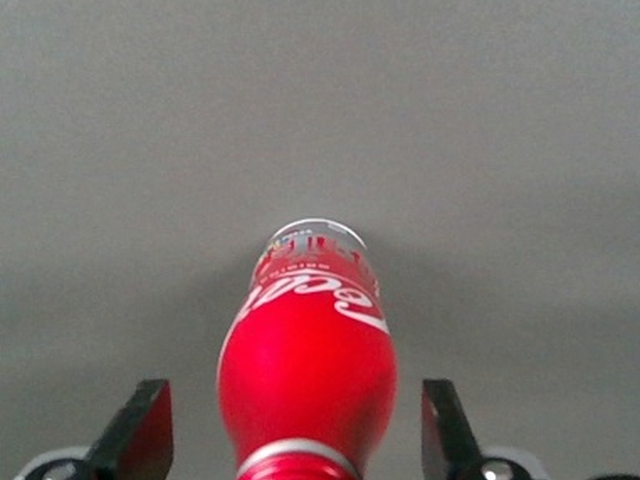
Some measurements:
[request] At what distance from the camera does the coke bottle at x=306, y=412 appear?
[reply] Approx. 0.147 m
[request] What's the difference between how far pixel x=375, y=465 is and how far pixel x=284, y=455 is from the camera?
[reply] Approx. 0.185 m
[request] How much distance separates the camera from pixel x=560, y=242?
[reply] Approx. 0.293 m
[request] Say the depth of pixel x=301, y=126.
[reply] Approx. 0.280 m
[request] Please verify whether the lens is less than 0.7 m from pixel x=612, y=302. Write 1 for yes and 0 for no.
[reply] 1
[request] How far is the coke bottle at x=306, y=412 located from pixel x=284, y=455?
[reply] Approx. 0.019 m
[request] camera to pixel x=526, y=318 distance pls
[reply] Approx. 0.300 m
